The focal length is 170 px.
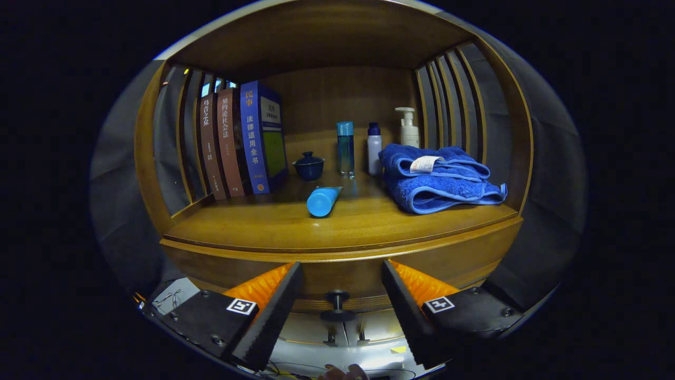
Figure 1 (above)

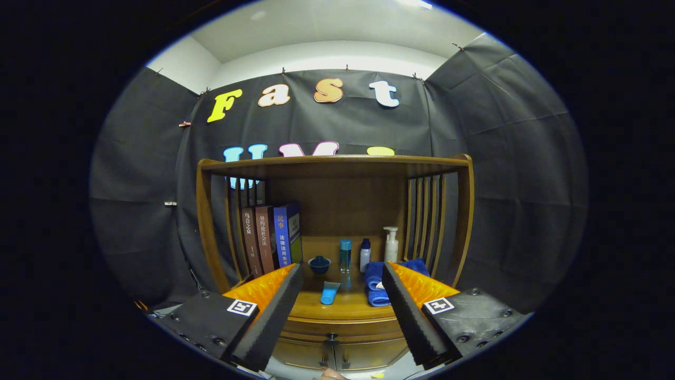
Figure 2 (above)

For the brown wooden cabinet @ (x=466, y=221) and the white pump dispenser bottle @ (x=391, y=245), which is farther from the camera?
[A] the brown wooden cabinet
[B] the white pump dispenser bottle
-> [B]
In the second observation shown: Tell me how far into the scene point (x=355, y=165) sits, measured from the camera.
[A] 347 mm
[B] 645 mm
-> [A]
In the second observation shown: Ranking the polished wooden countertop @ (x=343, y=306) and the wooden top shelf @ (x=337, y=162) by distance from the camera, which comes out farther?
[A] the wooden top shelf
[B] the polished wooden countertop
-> [B]
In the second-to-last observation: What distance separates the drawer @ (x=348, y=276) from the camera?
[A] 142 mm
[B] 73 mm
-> [A]
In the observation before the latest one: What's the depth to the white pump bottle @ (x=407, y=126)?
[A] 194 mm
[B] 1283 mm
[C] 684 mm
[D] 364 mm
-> [D]
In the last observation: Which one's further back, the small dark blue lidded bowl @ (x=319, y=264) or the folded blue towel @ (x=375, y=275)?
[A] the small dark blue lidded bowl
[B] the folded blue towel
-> [A]
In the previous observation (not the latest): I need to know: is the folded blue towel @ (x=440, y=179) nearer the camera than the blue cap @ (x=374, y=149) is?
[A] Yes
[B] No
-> [A]
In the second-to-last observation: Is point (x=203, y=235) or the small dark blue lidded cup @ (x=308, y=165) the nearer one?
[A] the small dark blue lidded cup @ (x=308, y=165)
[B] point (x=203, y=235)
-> [B]
